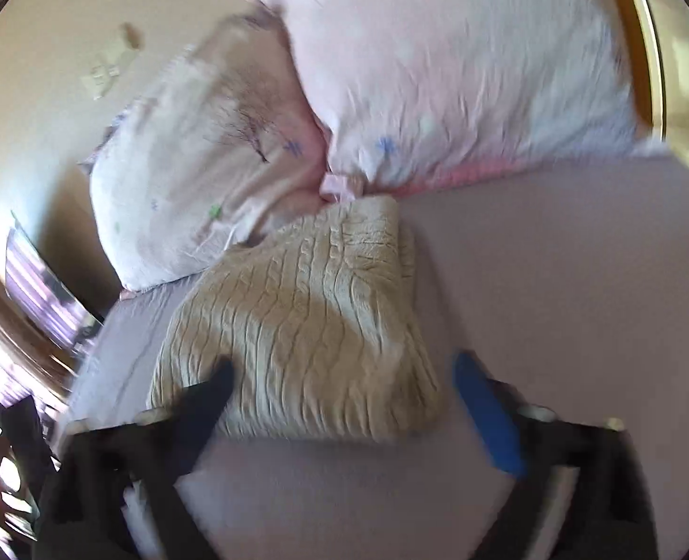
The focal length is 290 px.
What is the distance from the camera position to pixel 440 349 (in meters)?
0.177

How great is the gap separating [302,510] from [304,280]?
15.5 centimetres

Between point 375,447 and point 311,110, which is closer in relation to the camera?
point 375,447

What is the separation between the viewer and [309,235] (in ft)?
0.801

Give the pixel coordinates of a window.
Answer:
[38,290]

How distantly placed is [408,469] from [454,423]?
3.6 cm

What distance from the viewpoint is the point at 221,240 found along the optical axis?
350 mm

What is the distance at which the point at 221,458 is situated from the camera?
0.184m

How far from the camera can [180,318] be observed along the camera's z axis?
22.2 centimetres

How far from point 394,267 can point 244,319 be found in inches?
4.16

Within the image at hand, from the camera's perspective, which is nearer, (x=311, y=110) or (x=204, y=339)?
(x=204, y=339)

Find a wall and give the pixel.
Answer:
[62,39]

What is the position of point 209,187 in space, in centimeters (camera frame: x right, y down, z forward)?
(-16.4, -11.2, 31.7)

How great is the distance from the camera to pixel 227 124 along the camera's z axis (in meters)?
0.282

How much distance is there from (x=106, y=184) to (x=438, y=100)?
51.6 cm

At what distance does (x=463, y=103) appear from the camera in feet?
0.676

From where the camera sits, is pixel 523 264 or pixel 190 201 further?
pixel 190 201

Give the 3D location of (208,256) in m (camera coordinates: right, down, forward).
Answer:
(-0.187, -0.032, 0.370)

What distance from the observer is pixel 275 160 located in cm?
30.4
